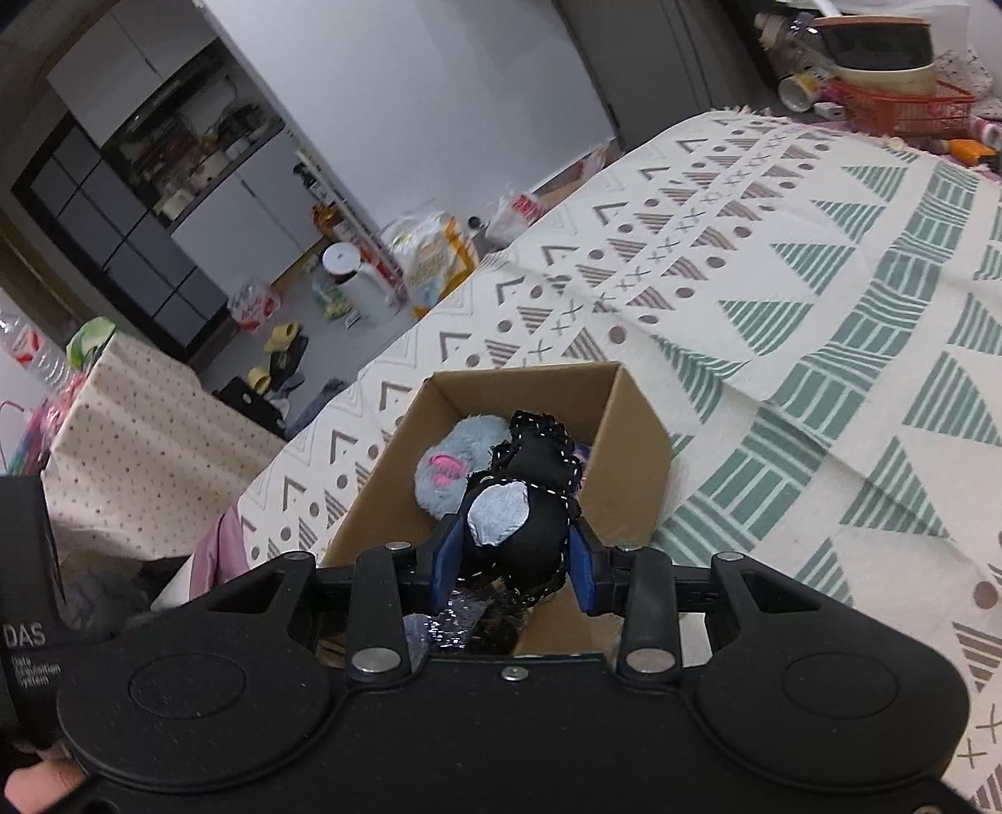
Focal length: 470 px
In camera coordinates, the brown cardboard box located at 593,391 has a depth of 25.7 cm.
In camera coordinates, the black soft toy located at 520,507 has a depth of 13.1 cm.
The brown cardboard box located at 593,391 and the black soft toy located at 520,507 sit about 13.8 cm from each other.
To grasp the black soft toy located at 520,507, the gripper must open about 3.4 cm.
